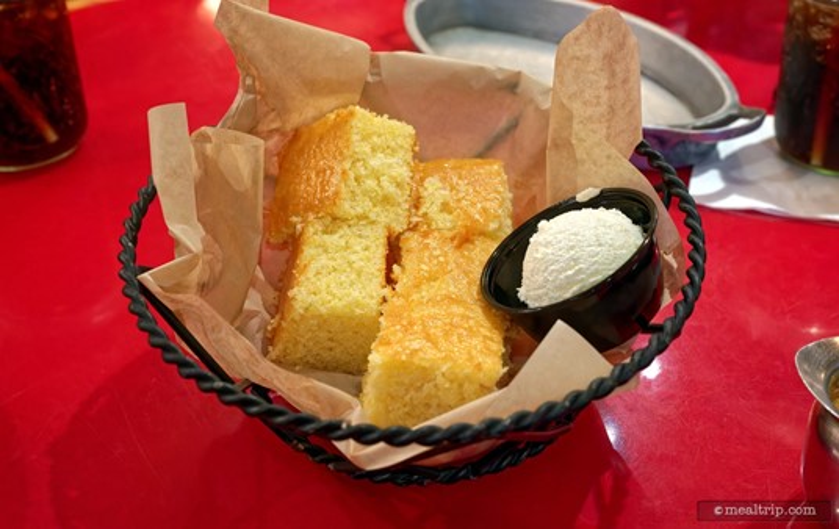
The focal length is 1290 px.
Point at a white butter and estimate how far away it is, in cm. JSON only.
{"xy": [575, 254], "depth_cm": 51.5}
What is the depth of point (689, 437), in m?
0.537
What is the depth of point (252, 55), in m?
0.576
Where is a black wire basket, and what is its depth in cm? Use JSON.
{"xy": [453, 437], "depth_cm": 43.2}
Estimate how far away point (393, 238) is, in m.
0.585
